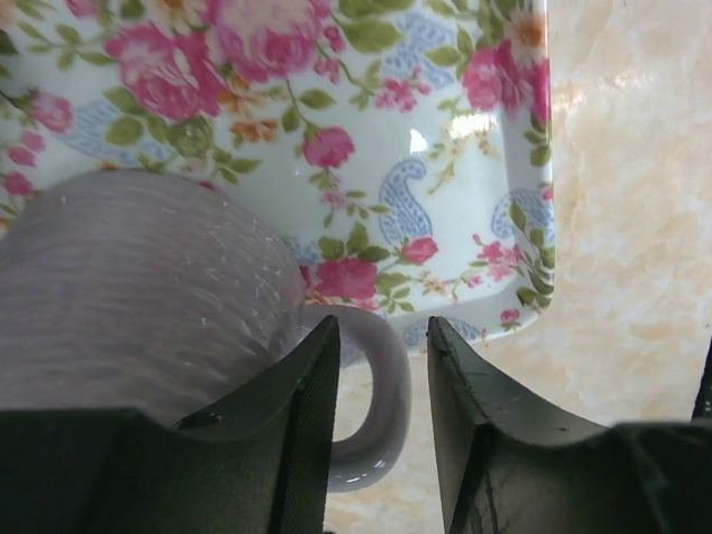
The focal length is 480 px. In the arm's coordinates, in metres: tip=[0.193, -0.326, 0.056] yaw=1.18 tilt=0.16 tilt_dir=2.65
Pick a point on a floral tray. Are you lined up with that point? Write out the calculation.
Floral tray: pixel (354, 110)
Going straight down, the gripper lands at: (382, 249)
Error right in the image ≈ -0.008 m
Error up in the image ≈ 0.054 m
Image right, in the arm's axes = (cos(yaw), sin(yaw)) = (cos(1.18), sin(1.18)) = (0.381, 0.925)
Image up, in the arm's axes = (-sin(yaw), cos(yaw)) = (-0.925, 0.381)
Move = error right × image right + error up × image up = -0.008 × (0.381, 0.925) + 0.054 × (-0.925, 0.381) = (-0.053, 0.013) m
New position = tip + move = (0.193, -0.326) + (-0.053, 0.013) = (0.140, -0.313) m
Distance to move = √((-0.053)² + 0.013²) = 0.055 m
Lined up (within 0.02 m)? 0.055 ≥ 0.02, so no
